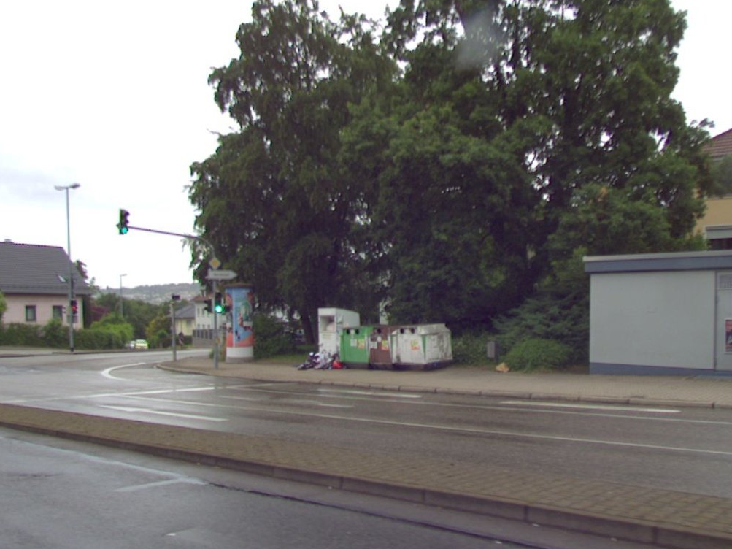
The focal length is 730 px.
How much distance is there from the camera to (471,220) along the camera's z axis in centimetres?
2514

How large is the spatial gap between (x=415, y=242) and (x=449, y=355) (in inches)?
249

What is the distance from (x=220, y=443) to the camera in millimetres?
9046

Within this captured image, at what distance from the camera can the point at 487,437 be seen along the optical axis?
10.4m

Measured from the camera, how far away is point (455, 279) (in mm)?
25829

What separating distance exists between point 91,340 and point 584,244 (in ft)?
170

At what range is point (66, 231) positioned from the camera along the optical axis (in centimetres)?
4674

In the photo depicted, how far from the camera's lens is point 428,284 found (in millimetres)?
26039

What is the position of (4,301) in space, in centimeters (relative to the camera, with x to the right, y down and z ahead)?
(-3262, 247, 6584)

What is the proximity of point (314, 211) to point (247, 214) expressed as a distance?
309 cm

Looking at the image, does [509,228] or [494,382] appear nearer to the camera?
[494,382]

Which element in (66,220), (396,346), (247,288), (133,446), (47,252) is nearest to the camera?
(133,446)

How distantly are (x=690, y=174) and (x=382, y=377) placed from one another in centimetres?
1220

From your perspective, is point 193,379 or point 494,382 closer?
point 494,382

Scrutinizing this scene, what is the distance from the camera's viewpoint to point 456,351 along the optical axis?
2584 cm

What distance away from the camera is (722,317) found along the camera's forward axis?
1881 cm

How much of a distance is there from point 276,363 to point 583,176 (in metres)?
14.2

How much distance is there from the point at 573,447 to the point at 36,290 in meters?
67.7

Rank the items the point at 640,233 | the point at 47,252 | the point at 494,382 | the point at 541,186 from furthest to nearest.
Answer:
the point at 47,252 → the point at 541,186 → the point at 640,233 → the point at 494,382

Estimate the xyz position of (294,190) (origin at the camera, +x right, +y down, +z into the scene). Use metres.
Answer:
(-3.09, -3.50, 32.05)

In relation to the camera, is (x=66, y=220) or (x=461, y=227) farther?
(x=66, y=220)

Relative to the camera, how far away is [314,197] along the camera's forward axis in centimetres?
3030

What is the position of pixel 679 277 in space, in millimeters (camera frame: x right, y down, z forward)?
(8435, 69, 19573)
